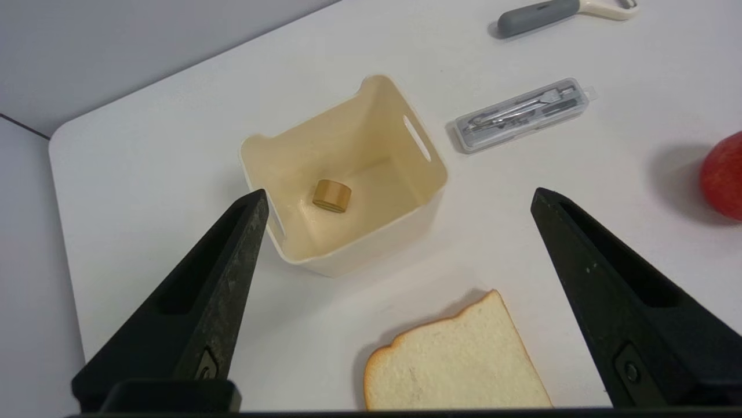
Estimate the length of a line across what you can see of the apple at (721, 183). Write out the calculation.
Real size: about 5.9 cm
Edge pixels: (721, 141), (721, 213)
Size in pixels = 213 - 141 = 72 px
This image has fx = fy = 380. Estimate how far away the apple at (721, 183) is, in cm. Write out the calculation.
Depth = focal length * real size / size in pixels = 380 * 5.9 / 72 = 31.1 cm
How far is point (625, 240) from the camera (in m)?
0.325
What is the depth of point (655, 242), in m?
0.321
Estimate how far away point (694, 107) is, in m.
0.352
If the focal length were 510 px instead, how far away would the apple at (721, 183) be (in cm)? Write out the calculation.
Depth = focal length * real size / size in pixels = 510 * 5.9 / 72 = 41.8 cm
